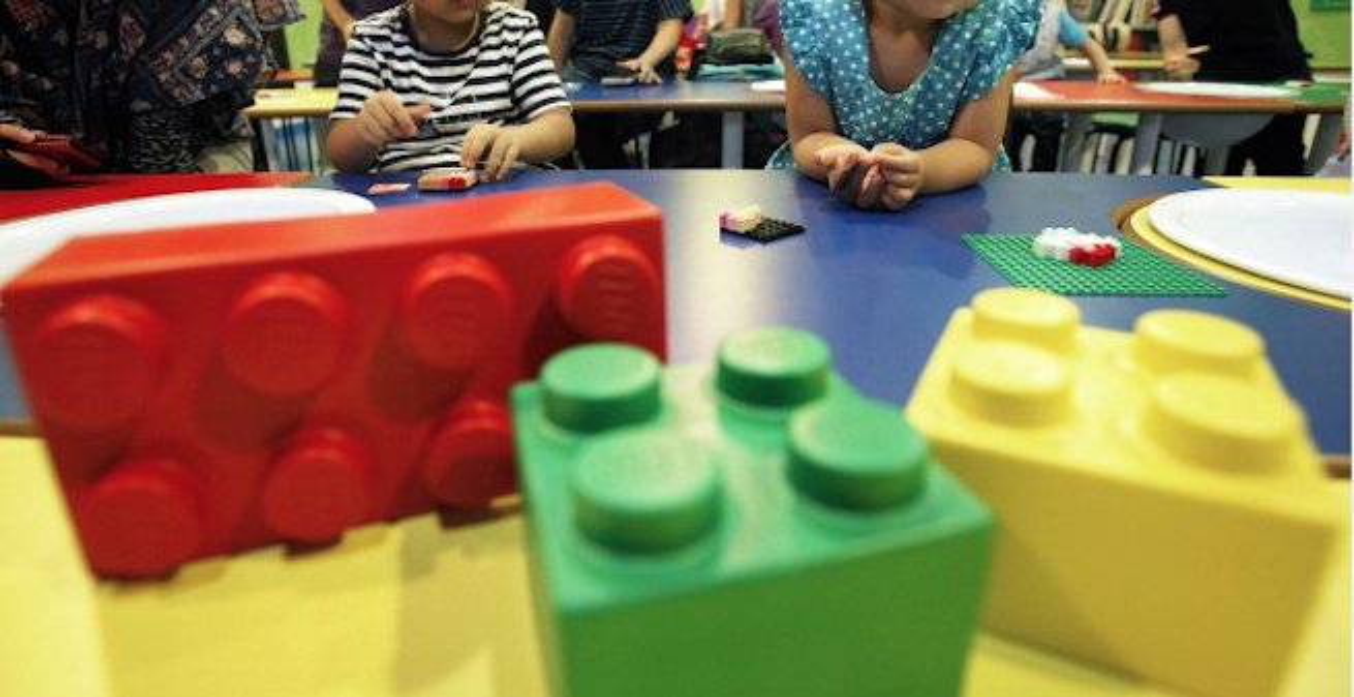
the white plate at (1218, 89) vs the green lego baseplate at (1090, 278) nearer camera: the green lego baseplate
pixel (583, 240) distance from viewpoint: 59 centimetres
more distant of pixel (455, 325) / pixel (691, 139): pixel (691, 139)
measured depth of pixel (1183, 530): 51 centimetres
the green lego baseplate at (1090, 278) to the white plate at (1218, 89) straight line: 190 centimetres
